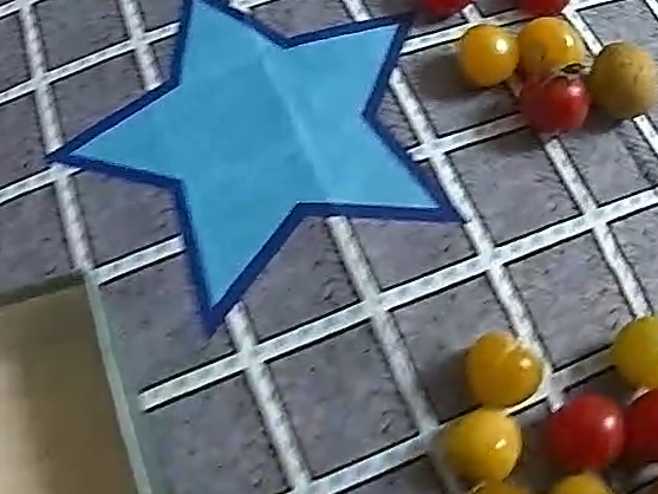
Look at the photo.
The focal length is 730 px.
Does nudging the small yellow tomato near column 483, row 446 on its right side, as the camera sees it, move it closer or farther, relative to the red tomato near column 588, row 430?
Answer: Farther
Would moving the gripper leftward in the image take it from the small yellow tomato near column 483, row 446 toward the red tomato near column 588, row 430?
Answer: No
